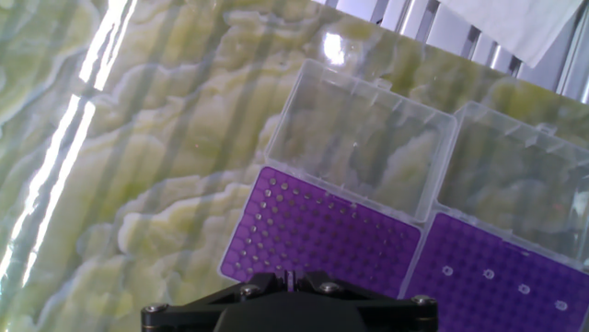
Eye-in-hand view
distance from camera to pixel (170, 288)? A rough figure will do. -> 32 centimeters or so.
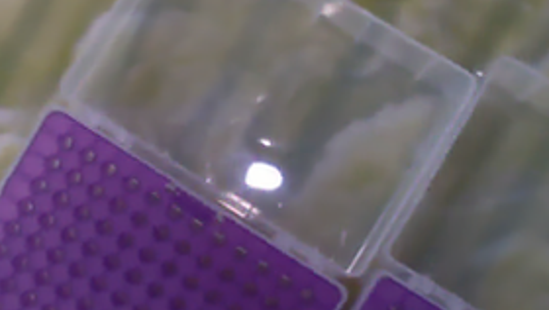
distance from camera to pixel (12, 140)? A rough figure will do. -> 34 centimeters or so.
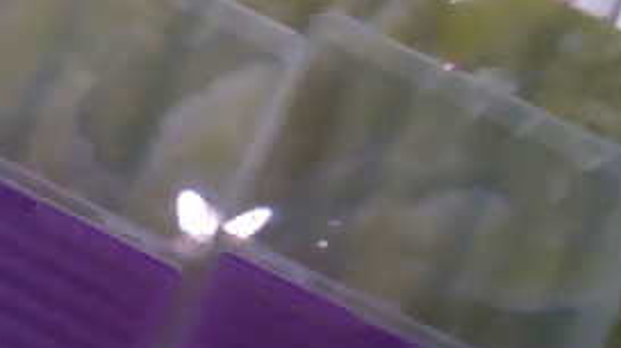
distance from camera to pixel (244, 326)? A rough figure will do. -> 32 centimeters or so.
